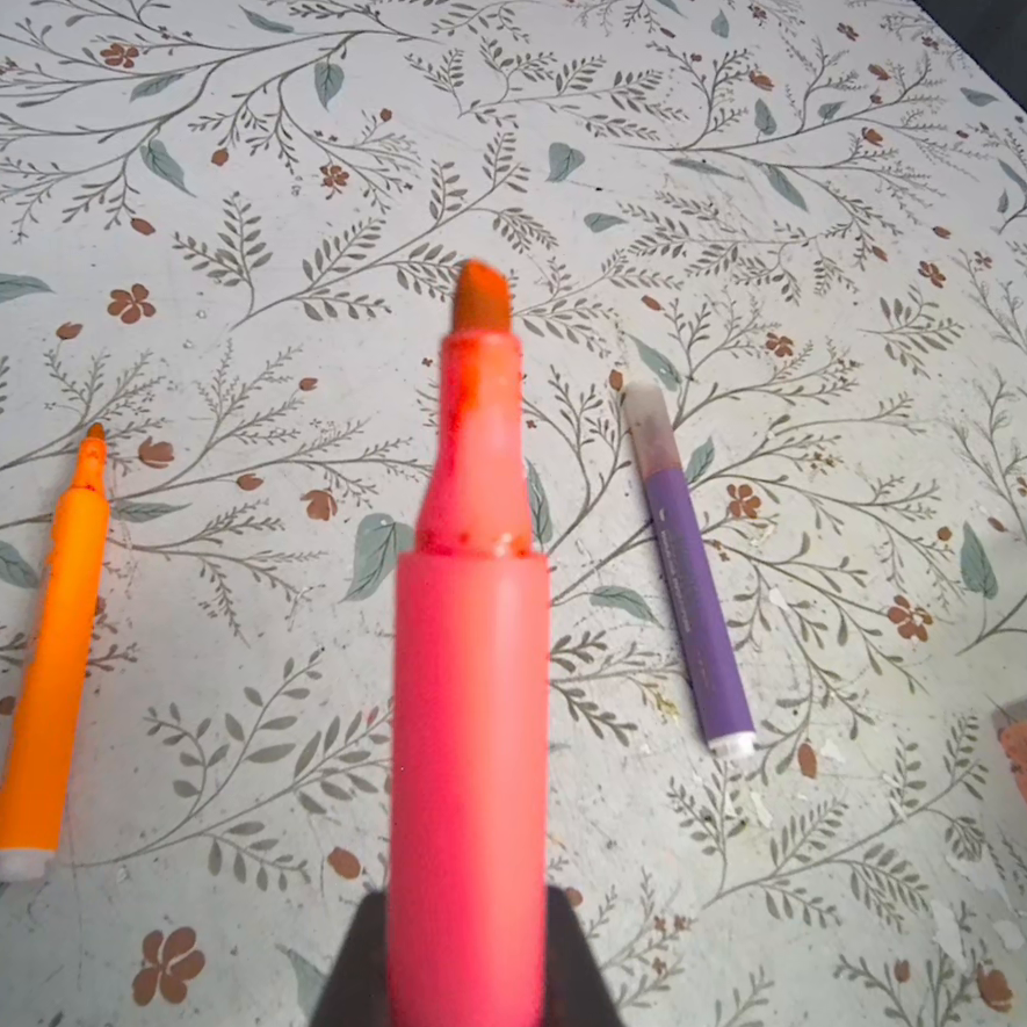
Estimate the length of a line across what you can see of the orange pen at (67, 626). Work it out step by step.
Real size ≈ 11.7 cm
Opposite edges: (16, 880), (105, 442)
Apparent size = √((105 - 16)² + (880 - 442)²) = 447 px
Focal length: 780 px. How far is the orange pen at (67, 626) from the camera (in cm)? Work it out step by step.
Depth = focal length × real size / apparent size = 780 × 11.7 / 447 = 20.4 cm
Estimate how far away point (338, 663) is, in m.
0.241
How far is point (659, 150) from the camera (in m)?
0.411
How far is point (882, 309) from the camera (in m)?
0.393
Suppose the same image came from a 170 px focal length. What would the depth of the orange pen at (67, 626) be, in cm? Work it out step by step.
Depth = focal length × real size / apparent size = 170 × 11.7 / 447 = 4.4 cm
